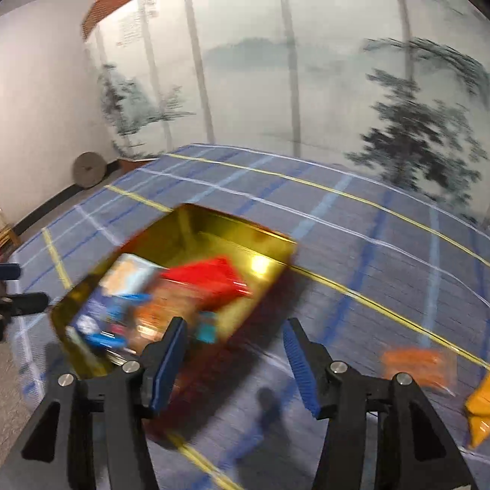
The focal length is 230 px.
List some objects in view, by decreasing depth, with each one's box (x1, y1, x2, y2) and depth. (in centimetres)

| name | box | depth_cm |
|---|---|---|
| round grey object | [72, 152, 107, 188] | 236.0 |
| gold box | [50, 204, 296, 378] | 33.6 |
| red snack packet | [161, 256, 250, 311] | 24.3 |
| blue and white packet | [70, 253, 163, 347] | 20.8 |
| orange snack packet | [127, 279, 203, 353] | 19.1 |
| round grey object | [122, 361, 140, 373] | 7.1 |
| round grey object | [330, 361, 348, 374] | 7.1 |
| round grey object | [396, 372, 413, 386] | 5.8 |
| round grey object | [58, 373, 74, 387] | 5.7 |

